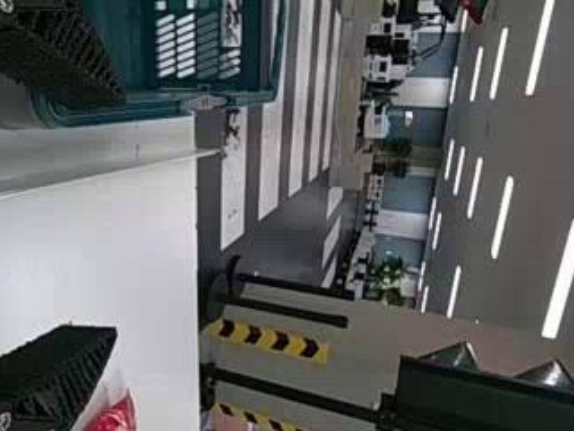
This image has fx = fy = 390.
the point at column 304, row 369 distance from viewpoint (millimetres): 2512
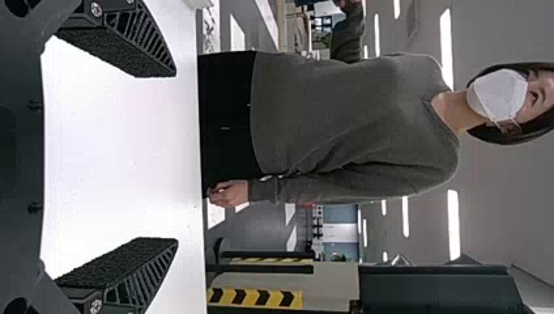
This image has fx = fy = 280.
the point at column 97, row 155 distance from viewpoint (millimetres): 342
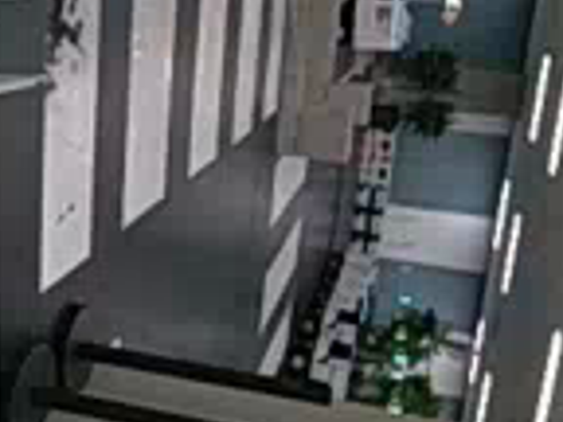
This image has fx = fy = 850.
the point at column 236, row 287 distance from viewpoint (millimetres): 4927
